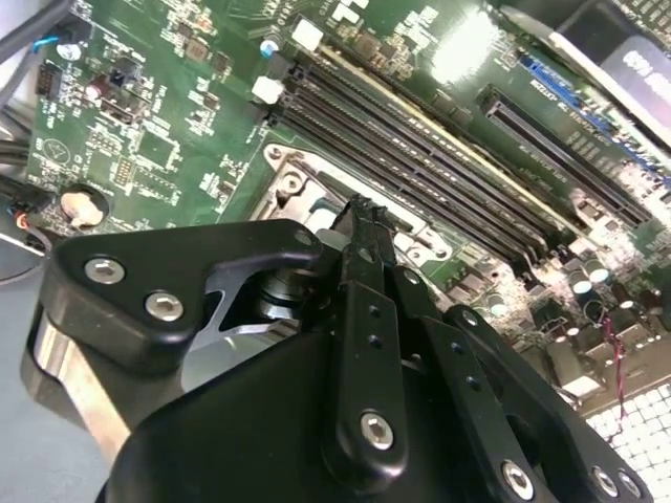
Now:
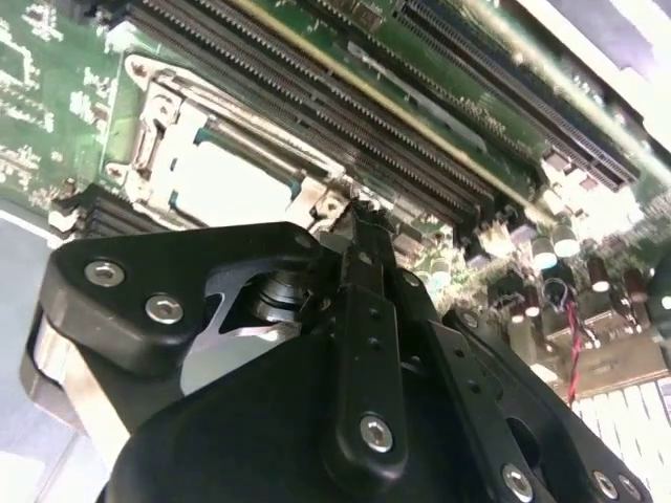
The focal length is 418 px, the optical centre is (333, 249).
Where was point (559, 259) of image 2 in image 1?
[593, 285]
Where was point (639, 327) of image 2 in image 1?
[658, 336]
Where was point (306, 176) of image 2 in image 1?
[398, 232]
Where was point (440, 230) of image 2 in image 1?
[497, 269]
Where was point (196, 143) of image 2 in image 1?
[311, 210]
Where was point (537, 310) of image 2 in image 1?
[576, 330]
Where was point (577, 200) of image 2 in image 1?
[604, 239]
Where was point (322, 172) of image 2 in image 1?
[409, 227]
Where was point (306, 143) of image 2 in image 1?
[400, 206]
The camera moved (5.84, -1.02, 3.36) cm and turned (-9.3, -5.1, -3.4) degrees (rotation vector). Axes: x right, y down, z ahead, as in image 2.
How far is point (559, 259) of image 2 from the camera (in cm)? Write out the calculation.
In image 1: (593, 285)
Lens distortion: small
With the camera's turn undone = (593, 285) rotated by (9.3, 5.1, 3.4) degrees = (646, 235)
Disparity in x = 646 - 559 = 87 px
Pixels from centre = 646 - 333 = 313 px
Depth = (focal length * move right - pixels from centre * move ahead) / disparity = (418 * 5.84 - 313 * 3.36) / 87 = (2441.12 - 1051.68) / 87 = 1389.44 / 87 = 16.0 cm
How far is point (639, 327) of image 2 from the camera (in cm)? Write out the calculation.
In image 1: (658, 336)
Lens distortion: small
With the camera's turn undone = (658, 336) rotated by (9.3, 5.1, 3.4) degrees = (709, 292)
Disparity in x = 709 - 639 = 70 px
Pixels from centre = 709 - 333 = 376 px
Depth = (focal length * move right - pixels from centre * move ahead) / disparity = (418 * 5.84 - 376 * 3.36) / 70 = (2441.12 - 1263.36) / 70 = 1177.76 / 70 = 16.8 cm
